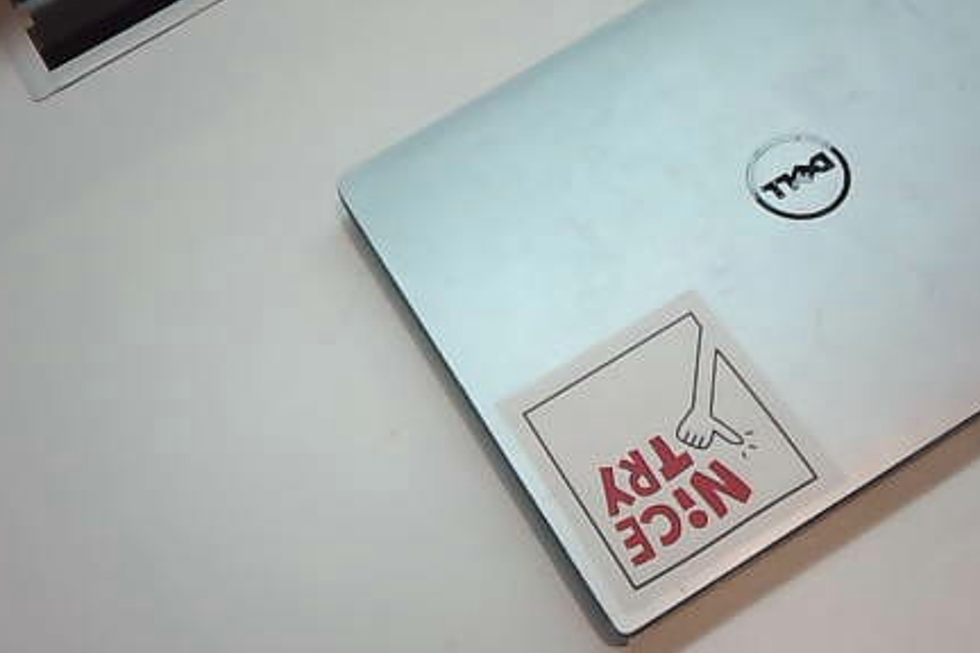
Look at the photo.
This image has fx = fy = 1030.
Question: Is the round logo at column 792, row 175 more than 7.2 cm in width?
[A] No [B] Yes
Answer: A

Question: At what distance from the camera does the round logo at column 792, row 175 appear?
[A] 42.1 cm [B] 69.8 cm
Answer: A

